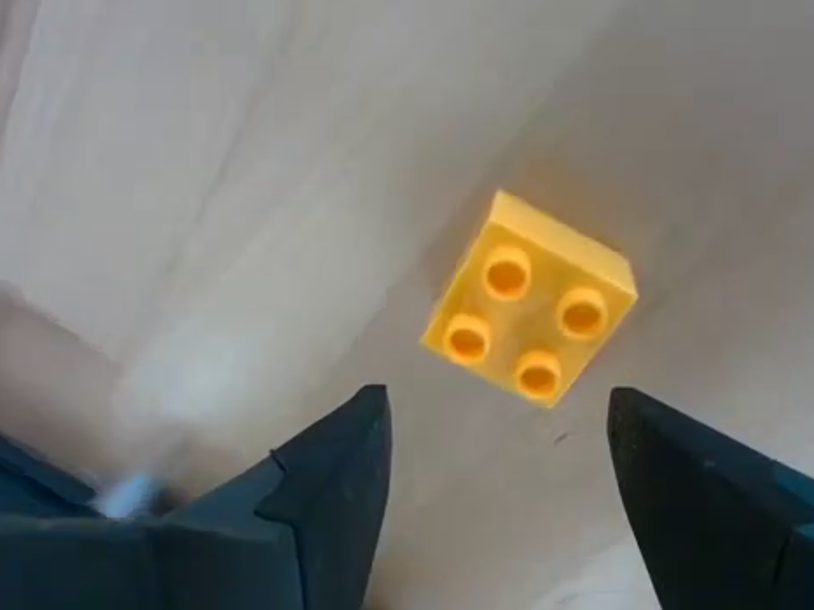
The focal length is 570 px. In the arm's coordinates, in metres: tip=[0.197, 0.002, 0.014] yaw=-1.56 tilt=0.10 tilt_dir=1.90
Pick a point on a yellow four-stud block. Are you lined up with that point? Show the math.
Yellow four-stud block: at (530, 324)
Spot straight below the gripper: (499, 392)
Gap right in the picture ≈ 0.006 m
Gap up in the picture ≈ 0.016 m
Picture right, in the arm's axes = (cos(yaw), sin(yaw)) = (cos(-1.56), sin(-1.56)) = (0.011, -1.000)
Picture up, in the arm's axes = (-sin(yaw), cos(yaw)) = (1.000, 0.011)
Move = gap right * picture right + gap up * picture up = 0.006 * (0.011, -1.000) + 0.016 * (1.000, 0.011) = (0.016, -0.006) m
Goal = tip + move = (0.197, 0.002) + (0.016, -0.006) = (0.213, -0.004) m
Length of the move = sqrt(0.016^2 + (-0.006)^2) = 0.017 m
Lined up (within 0.02 m)? 0.017 < 0.02, so yes
